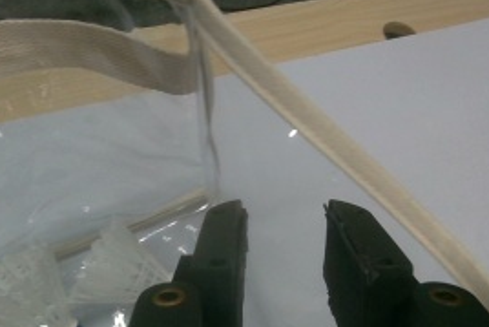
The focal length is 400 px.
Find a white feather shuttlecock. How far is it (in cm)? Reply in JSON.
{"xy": [121, 269], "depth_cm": 29.2}
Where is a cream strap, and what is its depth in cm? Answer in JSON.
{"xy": [269, 83], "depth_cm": 13.5}
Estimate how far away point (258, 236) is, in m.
0.334
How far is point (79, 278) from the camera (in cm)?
28.8
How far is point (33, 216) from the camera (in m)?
0.308
